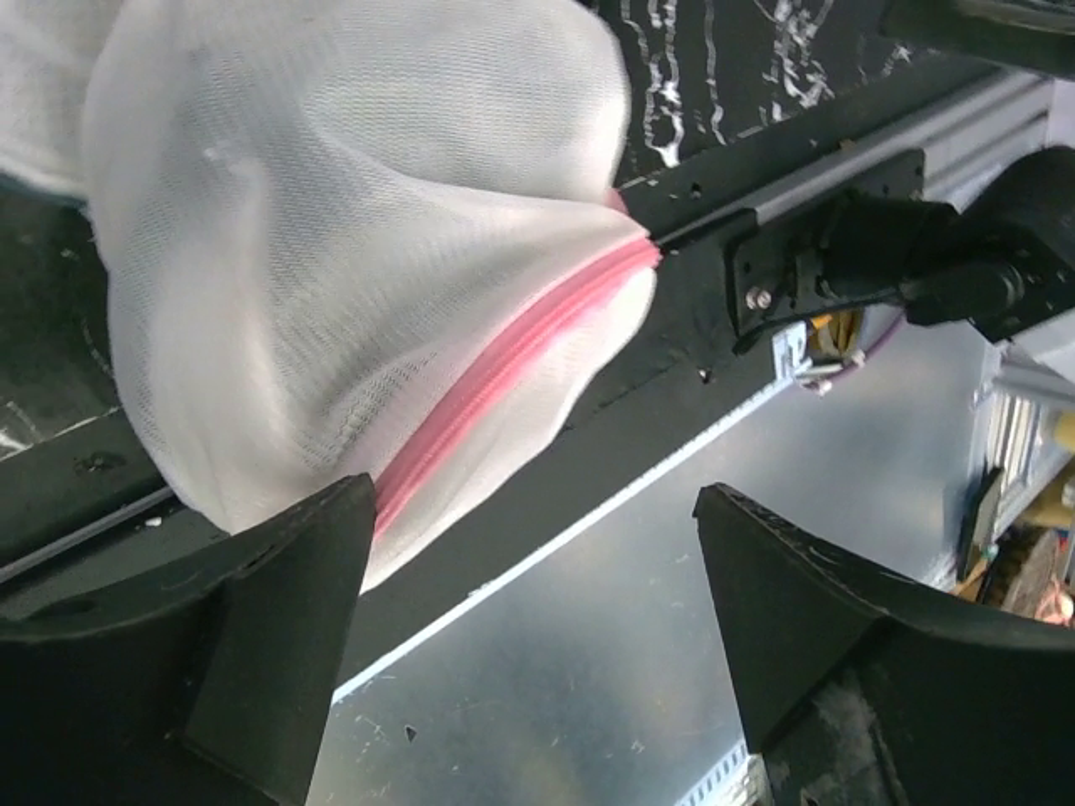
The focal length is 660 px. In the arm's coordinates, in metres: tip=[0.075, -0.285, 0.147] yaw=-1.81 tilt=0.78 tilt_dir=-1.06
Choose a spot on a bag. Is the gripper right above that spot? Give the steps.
Bag: pixel (375, 269)
Going straight down, the gripper lands at: (494, 468)
Offset right in the picture ≈ -0.020 m
Offset up in the picture ≈ 0.048 m
Picture right, in the arm's axes = (cos(yaw), sin(yaw)) = (cos(-1.81), sin(-1.81)) = (-0.237, -0.972)
Picture up, in the arm's axes = (-sin(yaw), cos(yaw)) = (0.972, -0.237)
Move = offset right × picture right + offset up × picture up = -0.020 × (-0.237, -0.972) + 0.048 × (0.972, -0.237) = (0.051, 0.008) m
Goal = tip + move = (0.075, -0.285) + (0.051, 0.008) = (0.126, -0.277) m
Distance to move = √(0.051² + 0.008²) = 0.052 m
Lined up (within 0.02 m)? 0.052 ≥ 0.02, so no
